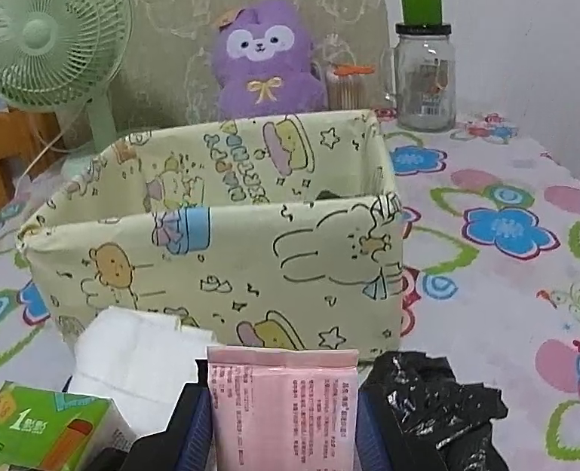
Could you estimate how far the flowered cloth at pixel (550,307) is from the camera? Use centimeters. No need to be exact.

26 cm from the camera.

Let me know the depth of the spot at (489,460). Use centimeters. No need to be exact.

I'd say 14 cm.

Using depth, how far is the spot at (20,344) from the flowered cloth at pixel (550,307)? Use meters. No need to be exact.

approx 0.36 m

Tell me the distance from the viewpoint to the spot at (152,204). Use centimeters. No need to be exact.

I'd estimate 36 cm.

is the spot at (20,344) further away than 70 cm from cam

nope

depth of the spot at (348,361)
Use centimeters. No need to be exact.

Around 11 cm.

